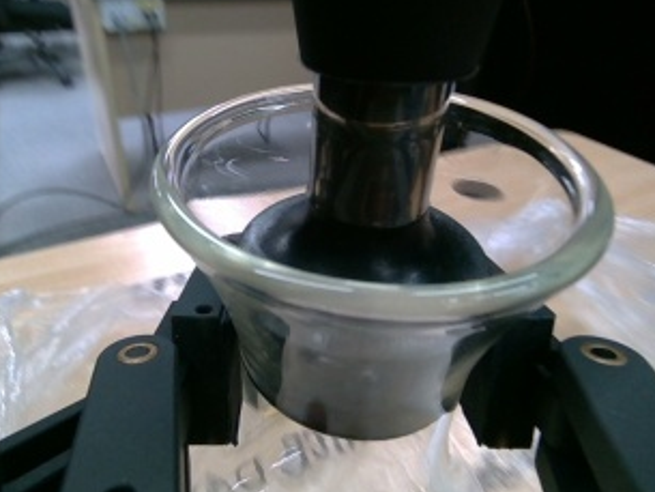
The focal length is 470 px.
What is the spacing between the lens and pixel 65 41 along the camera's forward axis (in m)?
3.138

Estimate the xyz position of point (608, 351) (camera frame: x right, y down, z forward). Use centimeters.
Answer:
(4.2, 1.6, 7.3)

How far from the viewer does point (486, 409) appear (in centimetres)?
7.9

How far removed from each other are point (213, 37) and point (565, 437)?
157.5cm

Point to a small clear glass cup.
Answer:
(381, 299)

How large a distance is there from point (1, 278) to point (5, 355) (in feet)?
0.730

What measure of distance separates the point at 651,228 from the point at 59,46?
3.707m

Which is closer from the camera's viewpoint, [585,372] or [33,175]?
[585,372]

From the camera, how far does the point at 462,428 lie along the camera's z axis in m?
0.256

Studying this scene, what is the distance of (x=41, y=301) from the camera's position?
0.578ft

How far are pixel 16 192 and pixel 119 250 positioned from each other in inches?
60.40

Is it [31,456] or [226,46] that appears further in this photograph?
[226,46]

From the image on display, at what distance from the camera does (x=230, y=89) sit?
156.2cm

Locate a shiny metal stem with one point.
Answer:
[379, 149]

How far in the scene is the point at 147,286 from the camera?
205 millimetres

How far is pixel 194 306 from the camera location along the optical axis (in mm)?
77

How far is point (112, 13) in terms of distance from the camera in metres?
1.256

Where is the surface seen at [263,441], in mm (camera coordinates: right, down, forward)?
(-32, 96, 226)

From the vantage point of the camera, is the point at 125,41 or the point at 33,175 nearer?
the point at 125,41
